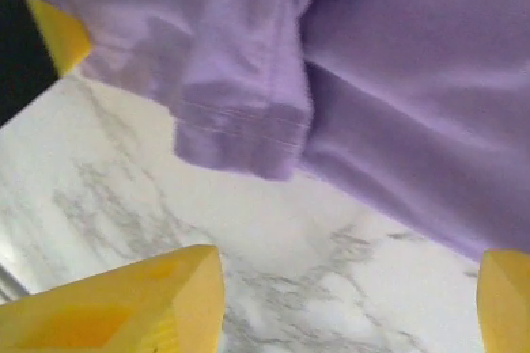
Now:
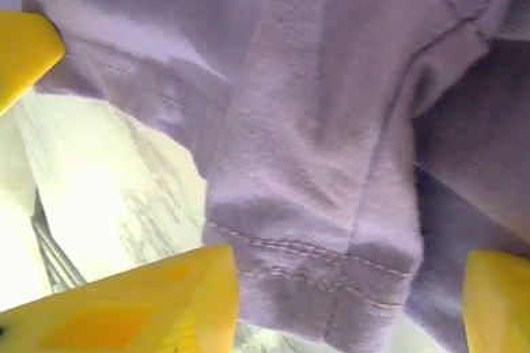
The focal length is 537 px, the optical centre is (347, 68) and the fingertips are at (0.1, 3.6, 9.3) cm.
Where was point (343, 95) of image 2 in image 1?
out of view
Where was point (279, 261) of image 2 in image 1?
[224, 122]
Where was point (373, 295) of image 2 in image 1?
[280, 138]
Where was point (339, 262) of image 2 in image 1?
[261, 122]
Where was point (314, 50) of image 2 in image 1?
out of view
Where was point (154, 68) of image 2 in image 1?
[146, 51]
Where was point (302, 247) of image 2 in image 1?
[239, 113]
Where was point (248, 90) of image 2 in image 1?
[210, 3]
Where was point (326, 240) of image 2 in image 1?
[254, 105]
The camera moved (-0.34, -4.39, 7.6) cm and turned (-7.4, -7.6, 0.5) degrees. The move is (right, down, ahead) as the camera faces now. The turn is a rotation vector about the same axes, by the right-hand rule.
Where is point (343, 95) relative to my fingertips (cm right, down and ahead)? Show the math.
In image 1: out of view, so can't triangulate
Depth by eye ~ 8.1 cm
Right of the camera = (x - centre x) * depth / focal length = (343 - 347) * 8.1 / 537 = -0.1 cm
Down from the camera = (y - centre y) * depth / focal length = (95 - 68) * 8.1 / 537 = 0.4 cm
From the fingertips = (right, down, depth) - fingertips = (-0.1, 0.4, 8.1) - (0.1, 3.6, 9.3) = (-0.2, -3.2, -1.2) cm
Between the fingers? no
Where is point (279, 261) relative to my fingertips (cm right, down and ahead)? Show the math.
In image 1: (224, 122)
Lens distortion: small
With the camera's turn undone = (224, 122) rotated by (7.4, 7.6, -0.5) degrees = (298, 53)
Disparity in y = 53 - 261 = -208 px
Pixels from centre = 53 - 68 = -15 px
Depth = (focal length * move down - pixels from centre * move ahead) / disparity = (537 * (-4.39) - (-15) * 7.6) / (-208) = (-2357.43 - (-114)) / (-208) = -2243.43 / (-208) = 10.8 cm
Right of the camera = (x - centre x) * depth / focal length = (279 - 347) * 10.8 / 537 = -1.4 cm
Down from the camera = (y - centre y) * depth / focal length = (261 - 68) * 10.8 / 537 = 3.9 cm
From the fingertips = (right, down, depth) - fingertips = (-1.4, 3.9, 10.8) - (0.1, 3.6, 9.3) = (-1.5, 0.3, 1.5) cm
Between the fingers? maybe
